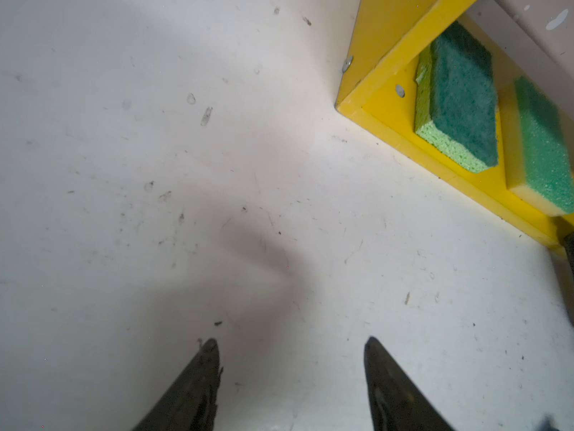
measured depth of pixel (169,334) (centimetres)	10.1
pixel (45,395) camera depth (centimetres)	8.3
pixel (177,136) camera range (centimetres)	11.8
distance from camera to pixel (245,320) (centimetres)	11.4
